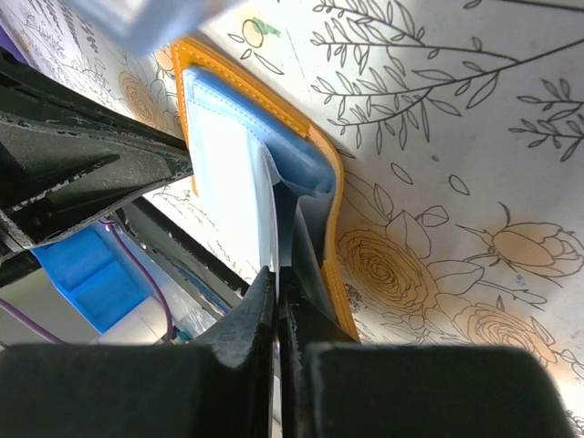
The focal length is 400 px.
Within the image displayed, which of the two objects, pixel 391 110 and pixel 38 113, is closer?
pixel 391 110

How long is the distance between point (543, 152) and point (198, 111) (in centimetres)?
11.0

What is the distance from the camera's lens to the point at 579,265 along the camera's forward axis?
86 millimetres

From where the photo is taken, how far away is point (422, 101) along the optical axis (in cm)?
8.8

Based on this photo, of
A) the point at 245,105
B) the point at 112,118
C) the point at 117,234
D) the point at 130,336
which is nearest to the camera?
the point at 245,105

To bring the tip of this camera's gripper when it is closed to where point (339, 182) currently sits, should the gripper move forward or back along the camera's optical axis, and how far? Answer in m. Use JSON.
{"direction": "back", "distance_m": 0.028}

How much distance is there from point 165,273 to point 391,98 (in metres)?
0.425

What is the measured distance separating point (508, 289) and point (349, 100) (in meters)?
0.064

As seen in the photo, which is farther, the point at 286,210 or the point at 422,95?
the point at 286,210

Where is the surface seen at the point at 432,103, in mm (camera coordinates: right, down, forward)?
(30, -25, 86)

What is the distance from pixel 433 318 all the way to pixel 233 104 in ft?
0.326

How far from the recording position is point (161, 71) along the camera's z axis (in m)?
0.164

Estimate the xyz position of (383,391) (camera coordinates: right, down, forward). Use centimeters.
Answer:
(0.7, 1.4, 3.1)

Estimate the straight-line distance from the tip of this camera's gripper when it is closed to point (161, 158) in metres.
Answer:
0.077

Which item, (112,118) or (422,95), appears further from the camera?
(112,118)

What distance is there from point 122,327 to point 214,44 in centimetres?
73.9

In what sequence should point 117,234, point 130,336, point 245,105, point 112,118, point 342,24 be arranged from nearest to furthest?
point 342,24 → point 245,105 → point 112,118 → point 117,234 → point 130,336

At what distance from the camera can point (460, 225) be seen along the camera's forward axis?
0.336 ft

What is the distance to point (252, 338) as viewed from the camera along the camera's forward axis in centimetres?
7.9

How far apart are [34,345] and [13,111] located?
13.6cm

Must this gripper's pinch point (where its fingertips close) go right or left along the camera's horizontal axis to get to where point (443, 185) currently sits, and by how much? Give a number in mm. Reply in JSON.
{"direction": "right", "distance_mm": 43}

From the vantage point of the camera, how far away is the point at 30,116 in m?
0.139

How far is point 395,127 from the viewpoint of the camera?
0.320 ft

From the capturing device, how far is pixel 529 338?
0.110 m

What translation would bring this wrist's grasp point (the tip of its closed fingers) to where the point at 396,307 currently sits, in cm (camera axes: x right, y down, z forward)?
(4.5, 1.4, 0.1)

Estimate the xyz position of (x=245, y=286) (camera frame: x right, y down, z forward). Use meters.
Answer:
(-0.035, 0.049, 0.290)

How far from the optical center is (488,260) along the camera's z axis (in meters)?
0.103
